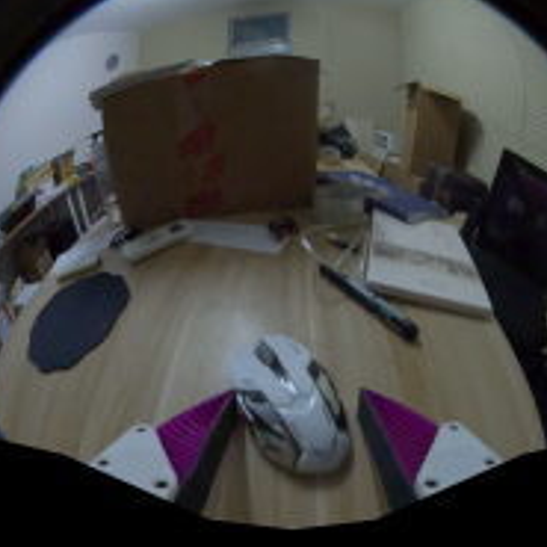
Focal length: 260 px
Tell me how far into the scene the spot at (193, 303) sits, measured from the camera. 29.8 cm
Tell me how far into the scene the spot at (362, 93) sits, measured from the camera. 270.3 cm
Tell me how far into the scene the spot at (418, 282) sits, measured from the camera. 27.7 cm
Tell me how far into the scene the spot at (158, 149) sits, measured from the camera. 40.5 cm
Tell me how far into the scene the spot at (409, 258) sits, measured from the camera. 31.7 cm
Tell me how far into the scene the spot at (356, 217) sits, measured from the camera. 42.6 cm
